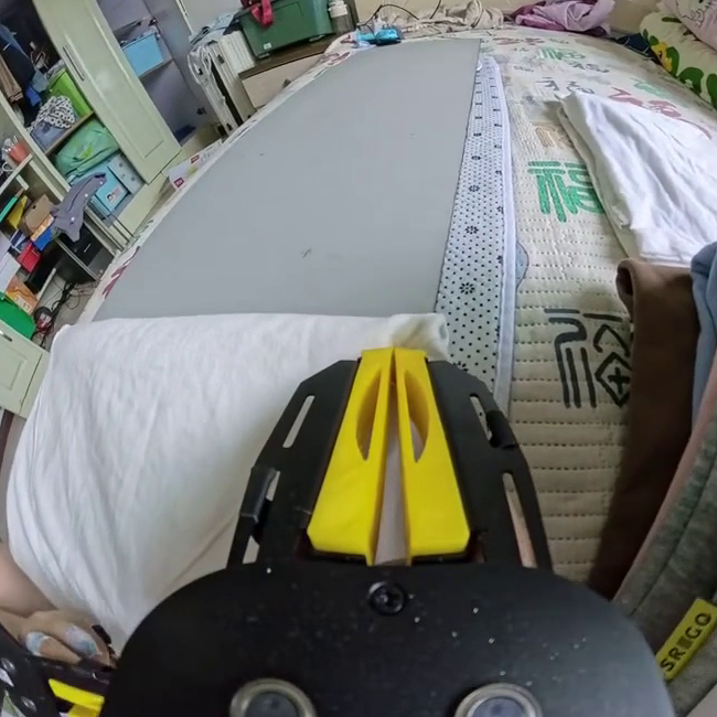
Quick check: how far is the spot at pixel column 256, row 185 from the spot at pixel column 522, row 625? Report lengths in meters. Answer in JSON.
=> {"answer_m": 0.549}
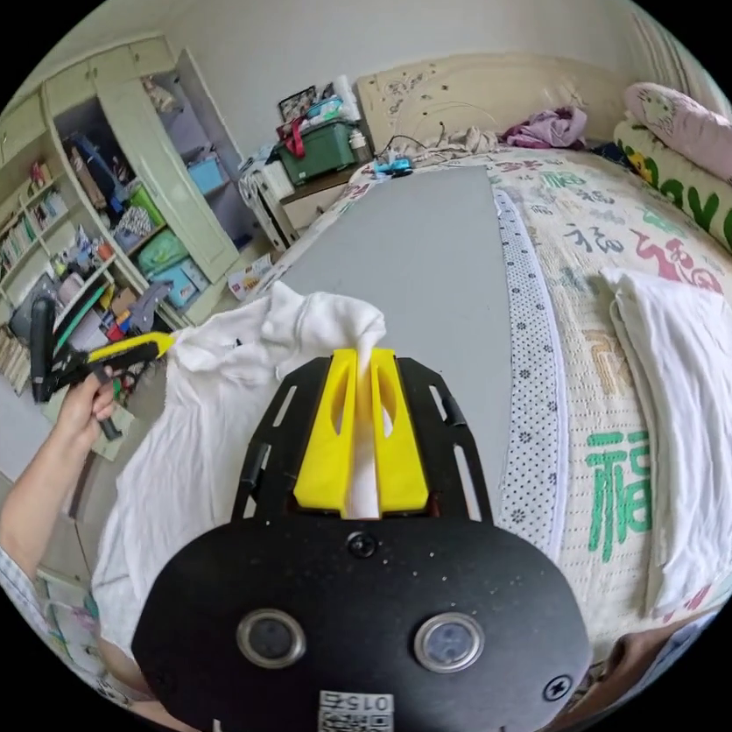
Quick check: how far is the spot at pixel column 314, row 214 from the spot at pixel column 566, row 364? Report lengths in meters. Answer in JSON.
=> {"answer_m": 1.797}
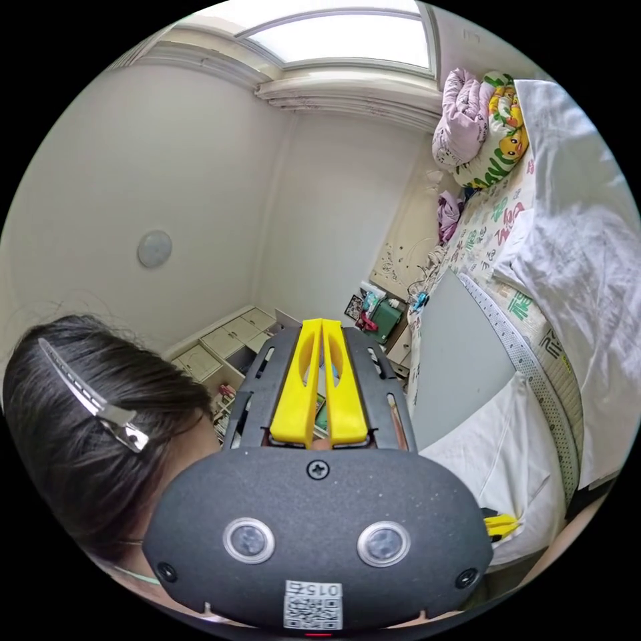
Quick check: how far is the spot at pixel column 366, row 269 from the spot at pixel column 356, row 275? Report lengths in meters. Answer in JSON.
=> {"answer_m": 0.197}
